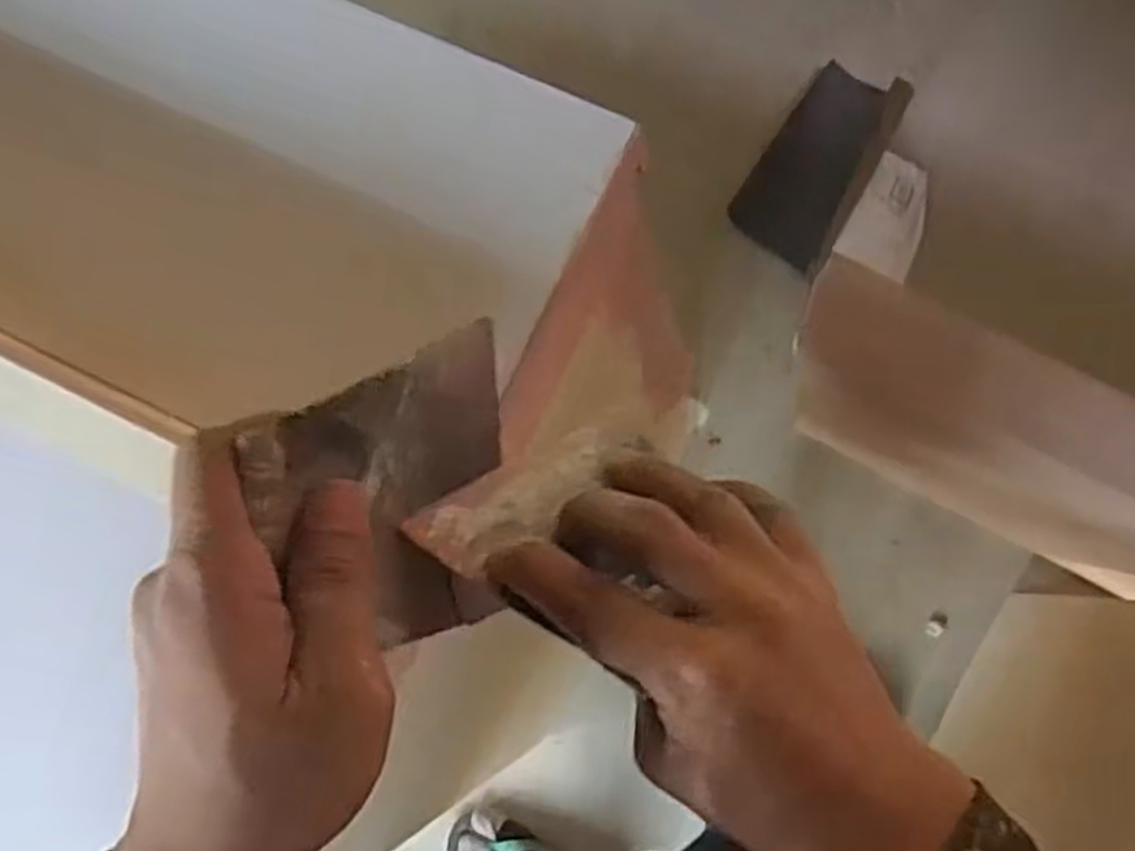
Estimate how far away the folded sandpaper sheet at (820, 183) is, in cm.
134.1
